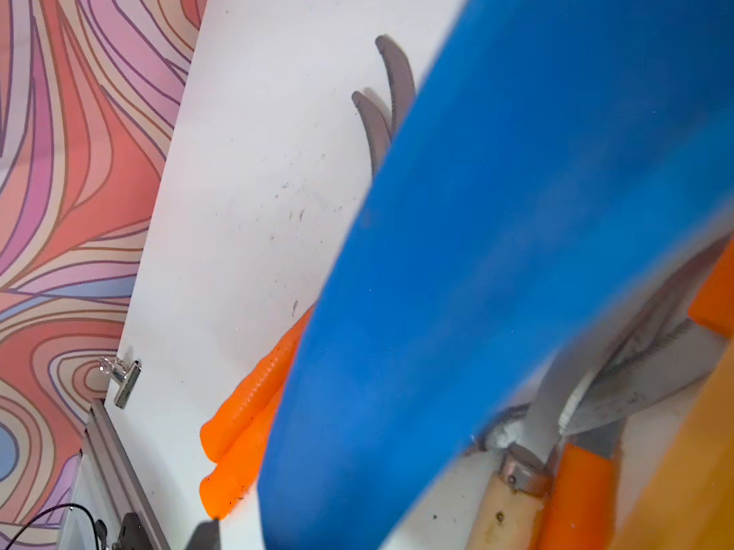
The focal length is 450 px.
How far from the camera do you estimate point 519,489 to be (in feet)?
0.64

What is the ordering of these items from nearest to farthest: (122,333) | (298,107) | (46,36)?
(298,107), (46,36), (122,333)

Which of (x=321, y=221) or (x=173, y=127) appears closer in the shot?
(x=321, y=221)

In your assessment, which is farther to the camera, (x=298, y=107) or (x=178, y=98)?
(x=178, y=98)

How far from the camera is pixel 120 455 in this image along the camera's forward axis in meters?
0.48

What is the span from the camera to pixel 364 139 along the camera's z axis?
0.30m

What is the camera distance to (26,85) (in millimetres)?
449

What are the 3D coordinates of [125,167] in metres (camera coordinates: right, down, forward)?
(-0.312, -0.129, 0.536)

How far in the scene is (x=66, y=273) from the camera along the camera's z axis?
511 millimetres

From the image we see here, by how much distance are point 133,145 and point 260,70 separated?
0.23 meters

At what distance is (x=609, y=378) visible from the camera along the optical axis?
0.619 ft

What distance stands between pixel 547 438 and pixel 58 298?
0.56m

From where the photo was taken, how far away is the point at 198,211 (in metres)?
0.45

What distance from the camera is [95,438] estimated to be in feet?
1.77

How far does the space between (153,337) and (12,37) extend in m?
0.34

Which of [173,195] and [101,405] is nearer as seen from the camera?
[173,195]

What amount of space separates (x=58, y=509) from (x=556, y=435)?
67.8 centimetres

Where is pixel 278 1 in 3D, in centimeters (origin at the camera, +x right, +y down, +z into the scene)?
(-8.4, -23.6, 41.6)

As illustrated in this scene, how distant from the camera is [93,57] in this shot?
0.49 meters

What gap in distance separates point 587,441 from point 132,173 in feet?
1.82

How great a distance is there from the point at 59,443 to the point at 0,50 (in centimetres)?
46.0

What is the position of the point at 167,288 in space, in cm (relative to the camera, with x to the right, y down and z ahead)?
(-22.4, 1.4, 47.1)

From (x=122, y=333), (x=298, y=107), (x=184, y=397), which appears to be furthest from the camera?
(x=122, y=333)
